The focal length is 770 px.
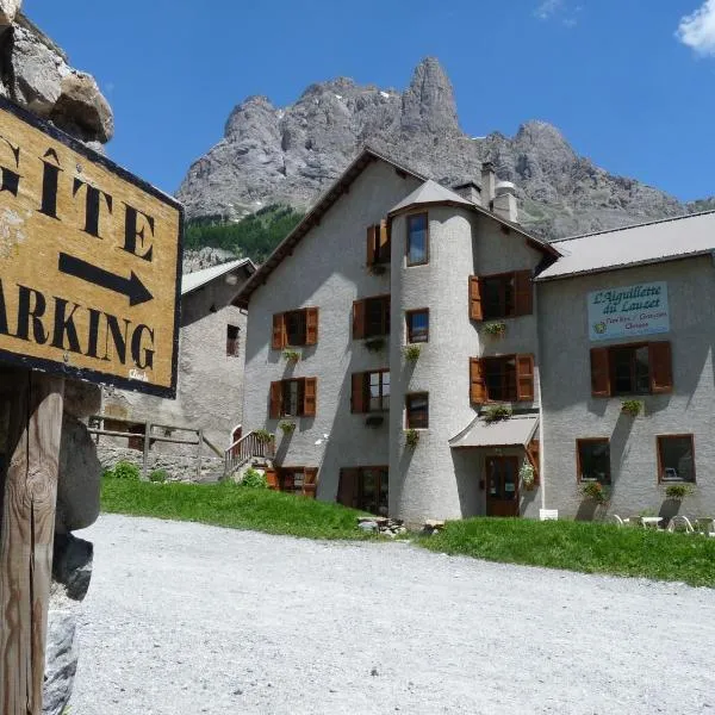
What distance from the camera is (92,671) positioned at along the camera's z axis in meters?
6.37

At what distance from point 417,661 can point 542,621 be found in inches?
118

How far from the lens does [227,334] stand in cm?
3681

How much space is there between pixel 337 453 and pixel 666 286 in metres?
11.9

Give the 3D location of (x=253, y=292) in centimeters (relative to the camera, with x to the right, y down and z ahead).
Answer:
(-411, -256, 3045)

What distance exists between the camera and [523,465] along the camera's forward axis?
22828 millimetres

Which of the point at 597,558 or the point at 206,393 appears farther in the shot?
the point at 206,393

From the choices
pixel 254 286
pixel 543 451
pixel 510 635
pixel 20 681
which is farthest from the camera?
pixel 254 286

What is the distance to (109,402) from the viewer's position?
32.1m

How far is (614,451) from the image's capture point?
22.3 m

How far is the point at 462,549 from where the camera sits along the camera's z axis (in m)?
16.7

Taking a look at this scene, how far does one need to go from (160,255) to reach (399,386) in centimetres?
2068

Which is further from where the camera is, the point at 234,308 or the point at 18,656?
the point at 234,308

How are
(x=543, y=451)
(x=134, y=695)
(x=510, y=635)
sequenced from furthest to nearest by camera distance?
(x=543, y=451), (x=510, y=635), (x=134, y=695)

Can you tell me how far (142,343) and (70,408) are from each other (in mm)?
543

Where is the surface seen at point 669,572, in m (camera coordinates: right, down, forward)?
(5.64, 3.89, 13.99)

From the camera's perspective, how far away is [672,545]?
15.4 metres

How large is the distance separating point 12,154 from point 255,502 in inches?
739

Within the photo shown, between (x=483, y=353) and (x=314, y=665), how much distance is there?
1860 cm

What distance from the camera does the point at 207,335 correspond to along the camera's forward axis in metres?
35.6

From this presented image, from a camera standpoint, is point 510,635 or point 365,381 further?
point 365,381

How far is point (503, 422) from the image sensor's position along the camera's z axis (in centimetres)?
2366

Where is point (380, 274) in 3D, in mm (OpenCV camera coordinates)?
(827, -2947, 27516)
